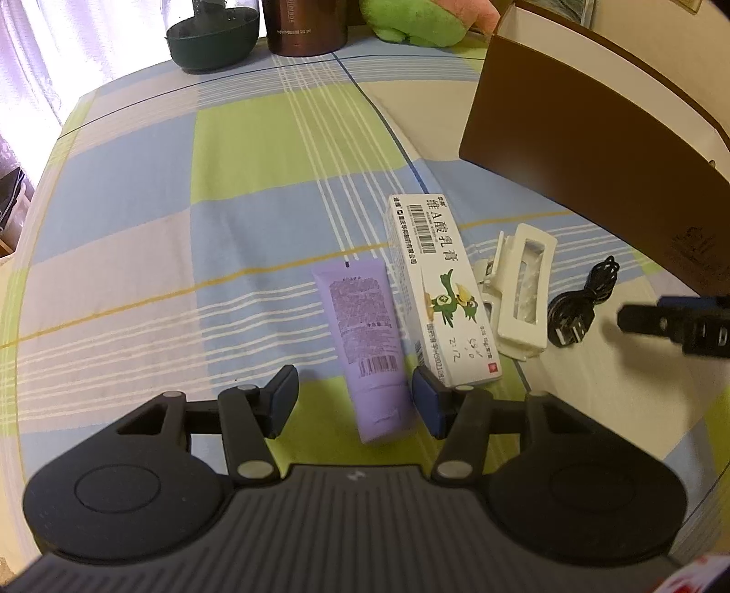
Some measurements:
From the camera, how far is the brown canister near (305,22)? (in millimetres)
313 millimeters
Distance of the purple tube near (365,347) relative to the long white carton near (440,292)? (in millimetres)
51 millimeters
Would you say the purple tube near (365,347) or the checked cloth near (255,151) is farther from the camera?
the checked cloth
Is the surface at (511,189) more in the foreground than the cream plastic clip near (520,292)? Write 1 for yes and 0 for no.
0
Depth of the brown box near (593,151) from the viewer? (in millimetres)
191 millimeters
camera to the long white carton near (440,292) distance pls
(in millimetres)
179 millimeters
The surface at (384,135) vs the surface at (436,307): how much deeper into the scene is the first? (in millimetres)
101 millimeters
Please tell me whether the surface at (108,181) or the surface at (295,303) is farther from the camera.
the surface at (108,181)
